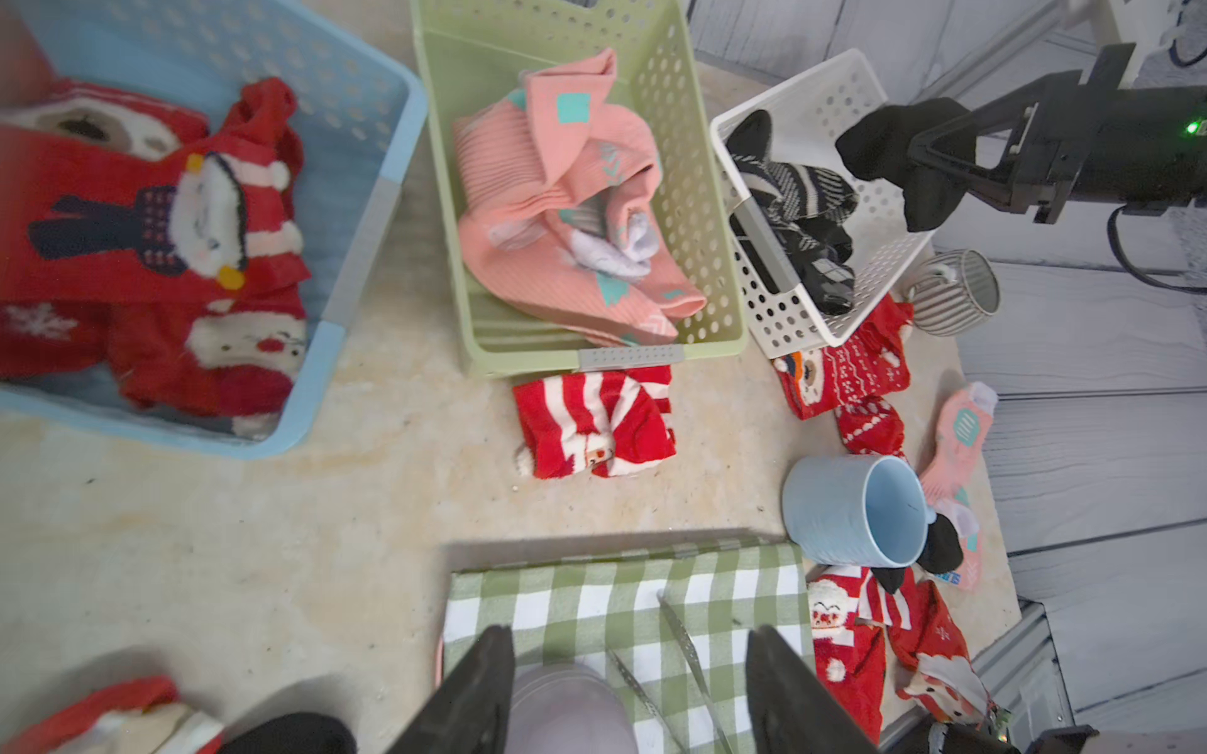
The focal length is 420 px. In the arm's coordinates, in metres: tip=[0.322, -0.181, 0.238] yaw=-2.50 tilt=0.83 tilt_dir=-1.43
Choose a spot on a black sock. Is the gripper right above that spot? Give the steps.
Black sock: pixel (875, 141)
Spot straight below the gripper: (467, 552)
Offset right in the image ≈ 0.255 m
Offset up in the image ≈ 0.283 m
Image right, in the arm's axes = (cos(yaw), sin(yaw)) = (cos(-2.50), sin(-2.50)) = (-0.801, -0.598)
Image up, in the arm's axes = (-sin(yaw), cos(yaw)) = (0.598, -0.801)
Move = offset right × image right + offset up × image up = 0.255 × (-0.801, -0.598) + 0.283 × (0.598, -0.801) = (-0.035, -0.379) m
Goal = tip + move = (0.322, -0.181) + (-0.035, -0.379) = (0.287, -0.560) m
Distance to move = √((-0.035)² + (-0.379)²) = 0.381 m
Lined up (within 0.02 m)? 0.381 ≥ 0.02, so no
